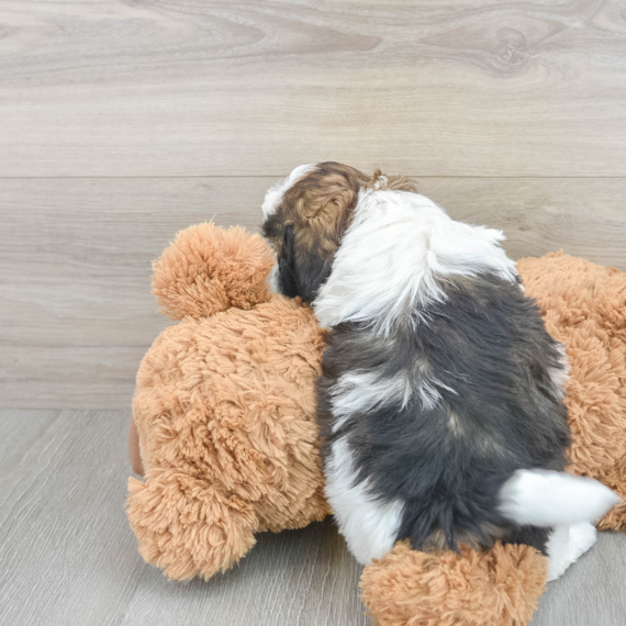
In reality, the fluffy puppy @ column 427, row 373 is 14.0 cm wide.
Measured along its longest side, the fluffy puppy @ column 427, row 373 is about 27.1 cm.
